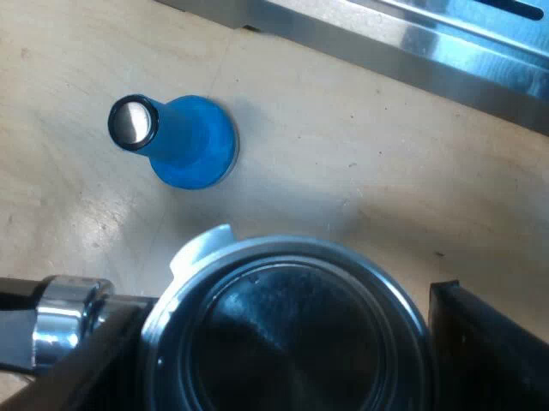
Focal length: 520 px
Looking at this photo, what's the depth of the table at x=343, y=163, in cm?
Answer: About 27.3cm
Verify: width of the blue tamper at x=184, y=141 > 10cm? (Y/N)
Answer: N
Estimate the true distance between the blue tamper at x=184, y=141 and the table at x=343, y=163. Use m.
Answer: About 0.082m
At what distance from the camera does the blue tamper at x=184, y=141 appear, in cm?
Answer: About 25.2cm
